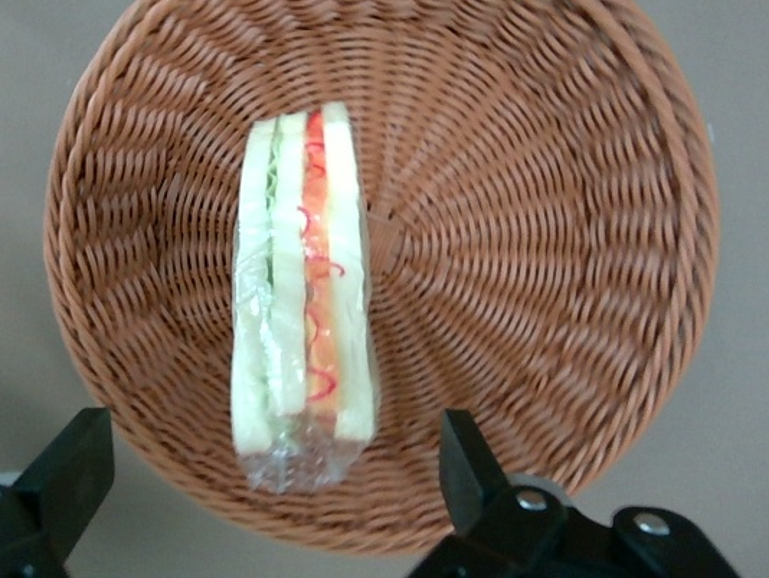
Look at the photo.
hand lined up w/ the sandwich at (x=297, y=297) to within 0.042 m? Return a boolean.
true
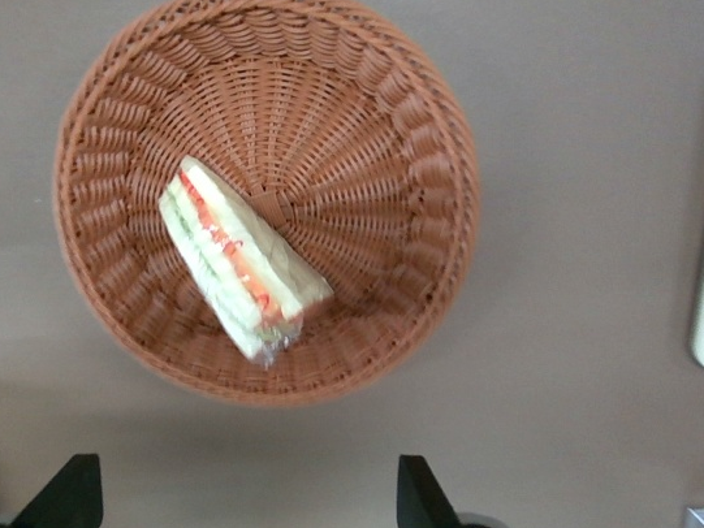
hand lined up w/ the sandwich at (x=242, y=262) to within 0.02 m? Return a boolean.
false
